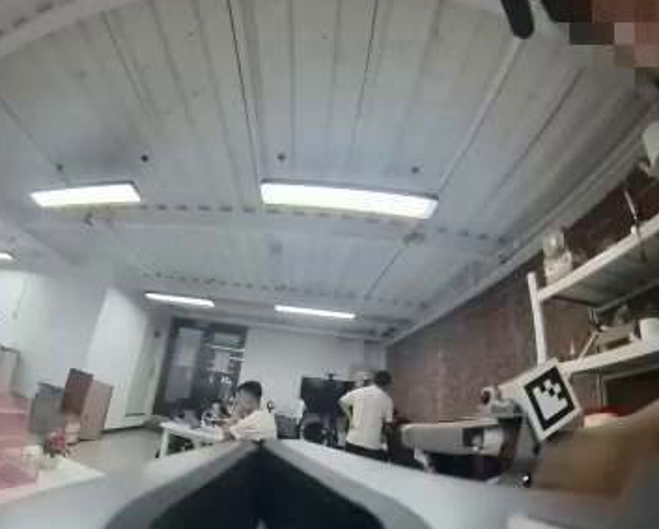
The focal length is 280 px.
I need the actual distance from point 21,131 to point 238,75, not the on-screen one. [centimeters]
Close to 206.3 centimeters.

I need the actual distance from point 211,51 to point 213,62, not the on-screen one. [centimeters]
Close to 7.1 centimeters.

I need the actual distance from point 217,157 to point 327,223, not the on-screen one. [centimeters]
Close to 118.9 centimeters.

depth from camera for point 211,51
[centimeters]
Looks like 137.8 centimeters.

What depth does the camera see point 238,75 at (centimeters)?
It's 153.7 centimeters away.

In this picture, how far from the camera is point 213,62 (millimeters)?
Point 213,62 sits about 1439 millimeters away.

